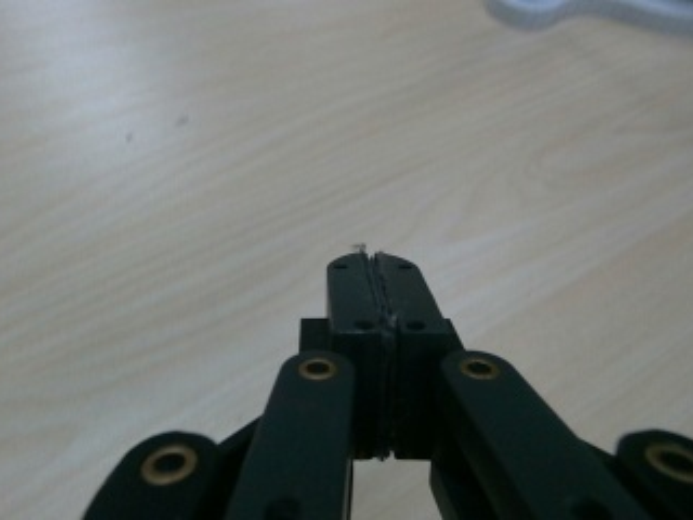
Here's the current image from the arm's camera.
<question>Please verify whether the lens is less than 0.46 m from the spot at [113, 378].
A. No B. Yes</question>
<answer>B</answer>
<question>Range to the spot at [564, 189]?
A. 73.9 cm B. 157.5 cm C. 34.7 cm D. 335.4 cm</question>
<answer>C</answer>
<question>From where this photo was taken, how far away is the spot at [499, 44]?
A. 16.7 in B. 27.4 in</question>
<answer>A</answer>
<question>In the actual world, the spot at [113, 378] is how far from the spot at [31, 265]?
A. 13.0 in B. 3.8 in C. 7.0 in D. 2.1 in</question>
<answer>B</answer>
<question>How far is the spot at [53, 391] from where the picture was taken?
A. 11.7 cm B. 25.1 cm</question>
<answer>B</answer>
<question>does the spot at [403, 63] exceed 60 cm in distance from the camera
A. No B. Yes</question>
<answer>A</answer>
